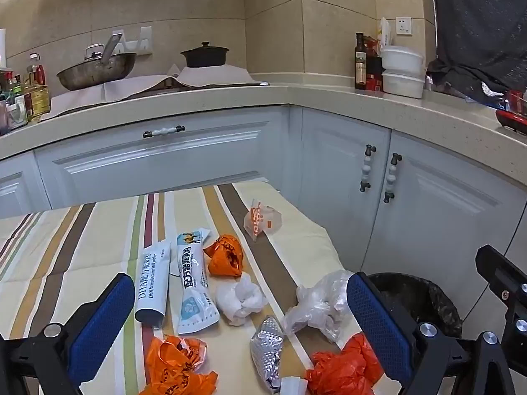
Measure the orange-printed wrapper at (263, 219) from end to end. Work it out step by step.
Actual size ~ 5.1 cm
Opposite edges: (253, 240), (270, 206)
Apparent size = sqrt((270 - 253)**2 + (240 - 206)**2) = 38 px
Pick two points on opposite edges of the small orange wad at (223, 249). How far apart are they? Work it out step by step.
Actual size ~ 4.8 cm
Opposite edges: (223, 234), (223, 277)
Apparent size = 277 - 234 = 43 px
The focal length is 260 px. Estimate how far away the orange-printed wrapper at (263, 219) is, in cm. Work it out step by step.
Distance from the camera = focal length * actual size / apparent size = 260 * 5.1 / 38 = 34.9 cm
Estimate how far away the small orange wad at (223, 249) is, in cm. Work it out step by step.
Distance from the camera = focal length * actual size / apparent size = 260 * 4.8 / 43 = 29.0 cm
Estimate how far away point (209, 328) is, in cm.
22.4
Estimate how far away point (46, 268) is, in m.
0.289
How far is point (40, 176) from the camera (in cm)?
56.8
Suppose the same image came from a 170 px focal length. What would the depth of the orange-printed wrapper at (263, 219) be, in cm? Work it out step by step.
Distance from the camera = focal length * actual size / apparent size = 170 * 5.1 / 38 = 22.8 cm
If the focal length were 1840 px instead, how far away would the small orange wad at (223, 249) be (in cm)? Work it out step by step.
Distance from the camera = focal length * actual size / apparent size = 1840 * 4.8 / 43 = 205.4 cm
